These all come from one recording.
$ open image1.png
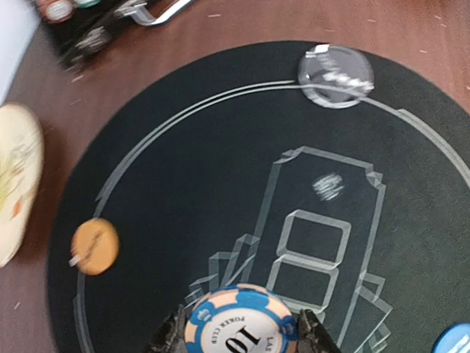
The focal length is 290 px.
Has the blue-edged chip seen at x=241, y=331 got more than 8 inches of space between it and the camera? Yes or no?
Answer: No.
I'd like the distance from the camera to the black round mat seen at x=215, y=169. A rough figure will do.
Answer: 9 inches.
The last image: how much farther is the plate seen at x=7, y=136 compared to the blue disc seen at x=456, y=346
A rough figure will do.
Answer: 5 inches.
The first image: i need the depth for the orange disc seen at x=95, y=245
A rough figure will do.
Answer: 9 inches.
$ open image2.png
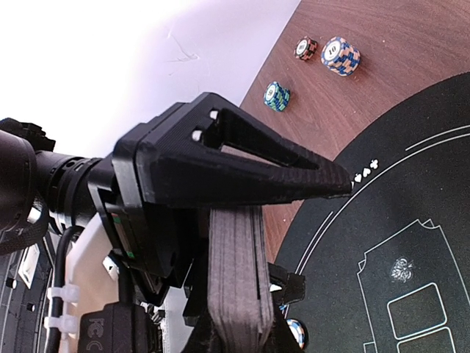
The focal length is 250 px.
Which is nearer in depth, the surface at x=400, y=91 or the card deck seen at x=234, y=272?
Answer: The card deck seen at x=234, y=272.
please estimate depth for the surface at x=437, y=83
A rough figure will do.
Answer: 6 inches.
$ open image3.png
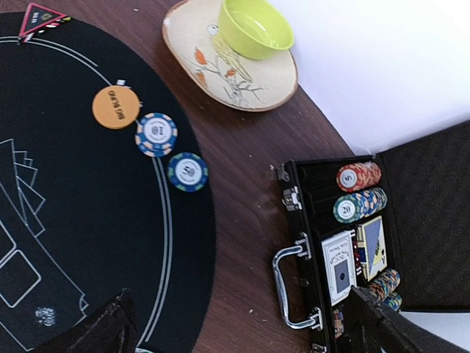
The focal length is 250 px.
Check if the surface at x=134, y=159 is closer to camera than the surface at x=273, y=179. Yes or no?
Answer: Yes.
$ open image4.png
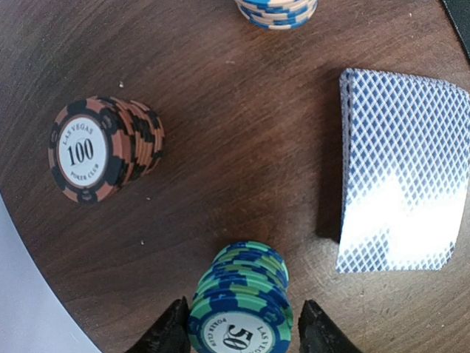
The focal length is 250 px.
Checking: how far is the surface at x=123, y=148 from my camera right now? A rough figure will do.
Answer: 3 inches.
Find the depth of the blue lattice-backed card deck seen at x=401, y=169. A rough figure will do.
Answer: 3 inches.
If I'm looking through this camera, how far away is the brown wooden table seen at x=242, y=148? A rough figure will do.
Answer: 4 inches.
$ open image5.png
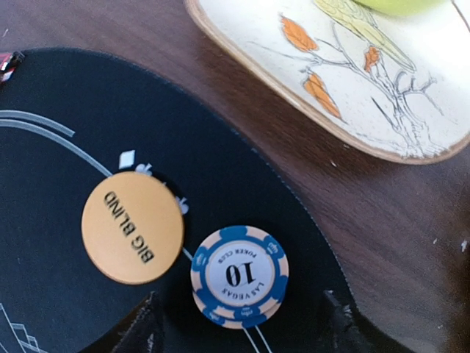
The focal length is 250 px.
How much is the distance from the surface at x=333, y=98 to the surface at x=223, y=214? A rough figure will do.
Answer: 3 inches.
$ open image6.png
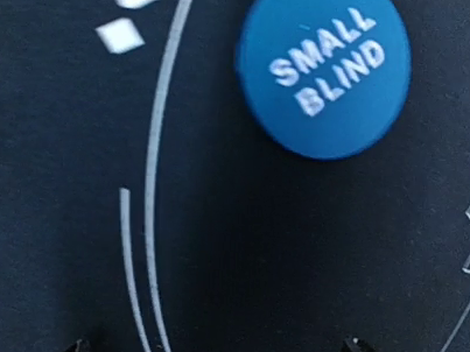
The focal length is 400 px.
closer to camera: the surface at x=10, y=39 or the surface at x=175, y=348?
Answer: The surface at x=10, y=39.
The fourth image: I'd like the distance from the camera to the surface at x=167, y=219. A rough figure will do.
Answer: 5 inches.
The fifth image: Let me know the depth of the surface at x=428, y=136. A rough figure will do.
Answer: 4 inches.
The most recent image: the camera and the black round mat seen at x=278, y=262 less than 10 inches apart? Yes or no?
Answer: Yes.
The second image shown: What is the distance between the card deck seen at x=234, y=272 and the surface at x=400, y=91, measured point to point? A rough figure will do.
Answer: 9 inches.
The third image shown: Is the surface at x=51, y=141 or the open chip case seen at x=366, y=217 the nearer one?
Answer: The surface at x=51, y=141.
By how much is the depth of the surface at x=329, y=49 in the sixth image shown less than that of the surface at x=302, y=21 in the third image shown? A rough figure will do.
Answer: 9 inches.
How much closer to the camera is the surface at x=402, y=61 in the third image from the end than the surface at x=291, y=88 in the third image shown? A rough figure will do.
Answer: 9 inches.
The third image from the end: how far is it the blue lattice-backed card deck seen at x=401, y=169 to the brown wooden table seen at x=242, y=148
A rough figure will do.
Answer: 3 inches.
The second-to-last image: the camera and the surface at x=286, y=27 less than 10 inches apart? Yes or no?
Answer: Yes.
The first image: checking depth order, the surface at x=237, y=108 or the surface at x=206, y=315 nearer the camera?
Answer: The surface at x=206, y=315.
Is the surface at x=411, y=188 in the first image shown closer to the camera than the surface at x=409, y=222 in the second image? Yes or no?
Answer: No.
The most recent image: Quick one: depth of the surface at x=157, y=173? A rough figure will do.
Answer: 4 inches.
